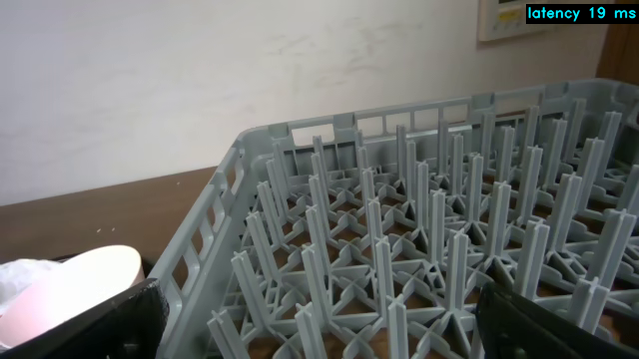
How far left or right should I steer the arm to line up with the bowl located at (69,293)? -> Left by 27.0 cm.
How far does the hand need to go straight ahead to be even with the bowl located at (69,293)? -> 19.1 cm.
